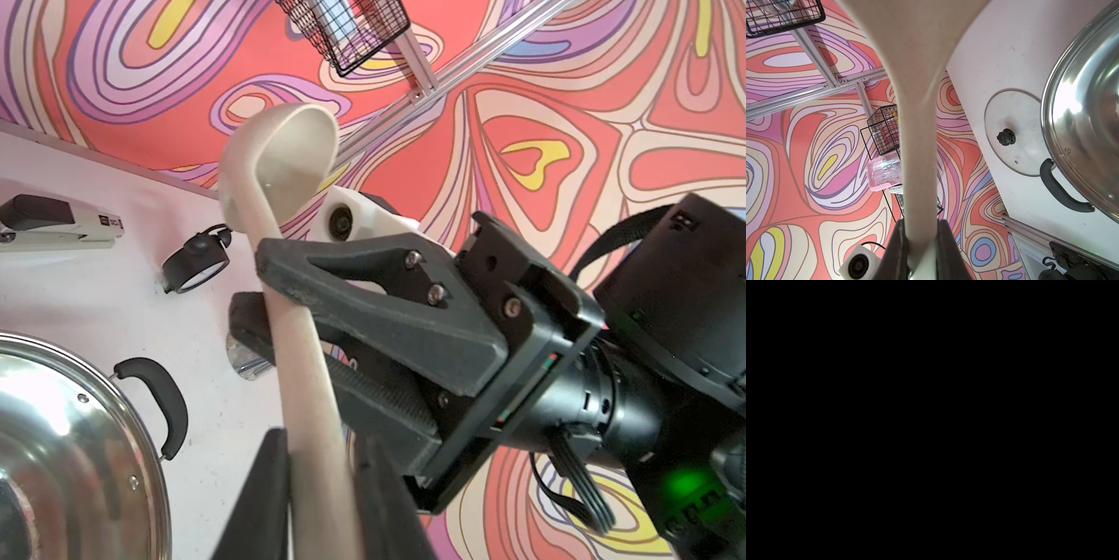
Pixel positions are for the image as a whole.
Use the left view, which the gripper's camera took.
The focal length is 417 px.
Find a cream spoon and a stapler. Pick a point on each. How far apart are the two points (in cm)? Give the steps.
Cream spoon: at (306, 369), depth ~ 10.6 cm
Stapler: at (50, 230), depth ~ 43.6 cm
Gap in the image plane ~ 28.4 cm
Depth gap = 43.6 - 10.6 = 33.0 cm
Straight-line distance = sqrt(gap in the image plane**2 + depth gap**2) = sqrt(28.4**2 + 33.0**2) = 43.5 cm
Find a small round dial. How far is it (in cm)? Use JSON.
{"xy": [195, 271], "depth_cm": 56.1}
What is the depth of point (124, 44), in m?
0.520
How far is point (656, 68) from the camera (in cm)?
68.8
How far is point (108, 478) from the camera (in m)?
0.338
